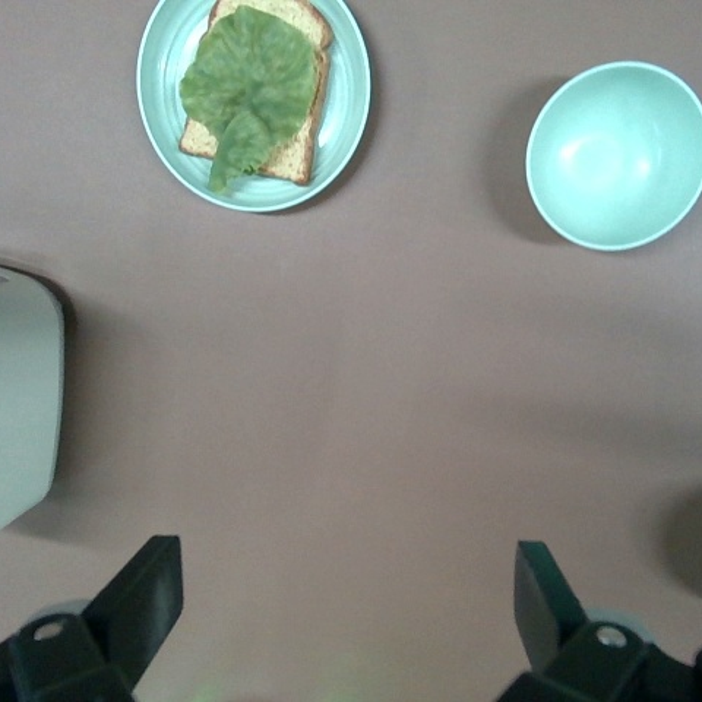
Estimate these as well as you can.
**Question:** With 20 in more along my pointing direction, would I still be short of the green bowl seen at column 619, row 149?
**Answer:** Nope.

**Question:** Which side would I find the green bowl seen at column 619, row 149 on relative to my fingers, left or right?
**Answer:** right

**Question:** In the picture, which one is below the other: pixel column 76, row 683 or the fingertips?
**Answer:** Pixel column 76, row 683.

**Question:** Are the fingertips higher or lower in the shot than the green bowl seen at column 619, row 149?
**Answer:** Lower.

